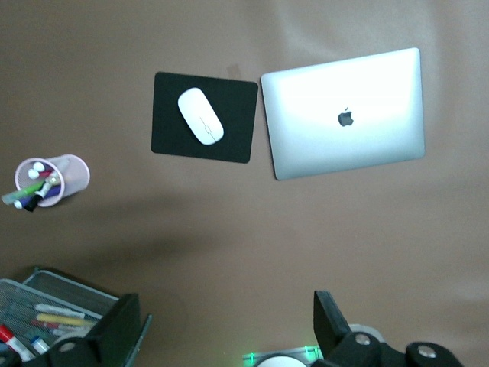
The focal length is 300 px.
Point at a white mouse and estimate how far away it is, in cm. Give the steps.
Position in the image: (199, 115)
Endpoints: (185, 91), (215, 142)
Size in the image = √((215 − 185)² + (142 − 91)²) = 59 px
Actual size ≈ 11.4 cm
Distance from the camera = focal length × actual size ÷ size in the image = 300 × 11.4 ÷ 59 = 58.0 cm
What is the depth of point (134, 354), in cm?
67.8
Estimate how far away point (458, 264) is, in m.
0.641
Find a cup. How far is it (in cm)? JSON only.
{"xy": [75, 176], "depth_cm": 59.3}
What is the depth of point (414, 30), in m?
0.551
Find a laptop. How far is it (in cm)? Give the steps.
Position in the image: (344, 115)
Endpoints: (268, 126), (422, 102)
Size in the image = √((422 − 268)² + (126 − 102)²) = 156 px
Actual size ≈ 30.2 cm
Distance from the camera = focal length × actual size ÷ size in the image = 300 × 30.2 ÷ 156 = 58.1 cm
